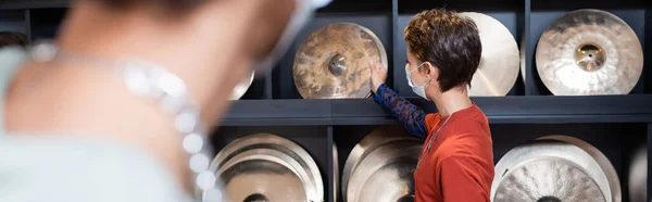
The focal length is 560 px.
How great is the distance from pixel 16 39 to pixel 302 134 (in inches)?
57.2

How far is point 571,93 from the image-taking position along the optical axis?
2.46m

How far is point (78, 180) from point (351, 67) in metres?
2.34

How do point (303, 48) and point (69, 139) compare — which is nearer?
point (69, 139)

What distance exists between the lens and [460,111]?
1.79m

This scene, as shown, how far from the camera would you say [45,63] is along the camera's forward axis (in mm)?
251

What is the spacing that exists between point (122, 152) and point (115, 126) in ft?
0.05

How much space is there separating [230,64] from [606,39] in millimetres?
2578

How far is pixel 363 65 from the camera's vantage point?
2.52 meters

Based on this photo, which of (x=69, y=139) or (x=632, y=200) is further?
(x=632, y=200)

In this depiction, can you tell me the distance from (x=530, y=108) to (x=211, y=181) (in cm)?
224

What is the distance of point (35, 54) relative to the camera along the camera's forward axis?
0.85ft

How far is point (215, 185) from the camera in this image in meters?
0.27

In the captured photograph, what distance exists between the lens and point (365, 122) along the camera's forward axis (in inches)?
93.4

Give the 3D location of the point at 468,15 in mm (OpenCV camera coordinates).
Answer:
(642, -383, 2518)

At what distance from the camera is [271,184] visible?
266 centimetres

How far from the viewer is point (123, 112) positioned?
237 millimetres

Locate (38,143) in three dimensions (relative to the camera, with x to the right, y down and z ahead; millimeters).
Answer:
(-113, 17, 220)

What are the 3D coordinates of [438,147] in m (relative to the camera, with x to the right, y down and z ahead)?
(0.35, 0.14, 1.74)

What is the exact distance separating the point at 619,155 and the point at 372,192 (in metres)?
1.21

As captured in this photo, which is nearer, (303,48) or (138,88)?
(138,88)
